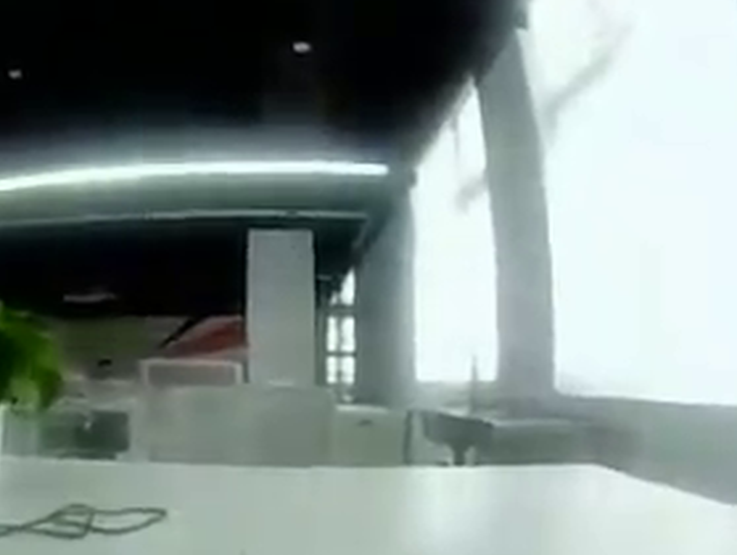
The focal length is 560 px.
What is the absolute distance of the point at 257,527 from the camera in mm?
582

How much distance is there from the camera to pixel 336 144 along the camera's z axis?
4.03 meters

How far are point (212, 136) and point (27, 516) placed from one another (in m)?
3.50

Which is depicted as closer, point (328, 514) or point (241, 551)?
point (241, 551)

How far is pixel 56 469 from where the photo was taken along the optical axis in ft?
2.76

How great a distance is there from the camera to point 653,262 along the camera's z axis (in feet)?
4.80

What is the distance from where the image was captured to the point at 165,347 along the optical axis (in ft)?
15.24

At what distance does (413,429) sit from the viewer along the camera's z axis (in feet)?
8.55

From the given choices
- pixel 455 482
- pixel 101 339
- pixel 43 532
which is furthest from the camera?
pixel 101 339

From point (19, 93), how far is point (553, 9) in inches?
111.82

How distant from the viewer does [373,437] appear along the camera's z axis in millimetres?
2657

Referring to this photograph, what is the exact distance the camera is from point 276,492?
0.77 meters

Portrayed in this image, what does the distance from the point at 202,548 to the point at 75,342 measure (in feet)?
15.11

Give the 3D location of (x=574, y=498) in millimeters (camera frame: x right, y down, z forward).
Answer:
(335, 312, 780)

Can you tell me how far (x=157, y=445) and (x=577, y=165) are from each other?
167.0 centimetres

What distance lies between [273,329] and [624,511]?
4.42m

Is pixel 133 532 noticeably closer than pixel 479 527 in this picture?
Yes

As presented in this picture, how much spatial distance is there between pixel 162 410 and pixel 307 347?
136.87 inches

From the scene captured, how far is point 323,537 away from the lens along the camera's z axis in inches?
22.03

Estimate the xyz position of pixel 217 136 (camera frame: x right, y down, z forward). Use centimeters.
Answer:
(-98.6, -100.7, 373.1)

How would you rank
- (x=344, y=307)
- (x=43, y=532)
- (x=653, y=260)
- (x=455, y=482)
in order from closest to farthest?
1. (x=43, y=532)
2. (x=455, y=482)
3. (x=653, y=260)
4. (x=344, y=307)

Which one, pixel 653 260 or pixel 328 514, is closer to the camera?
pixel 328 514

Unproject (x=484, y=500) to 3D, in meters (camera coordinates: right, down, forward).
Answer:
(0.184, 0.313, 0.770)
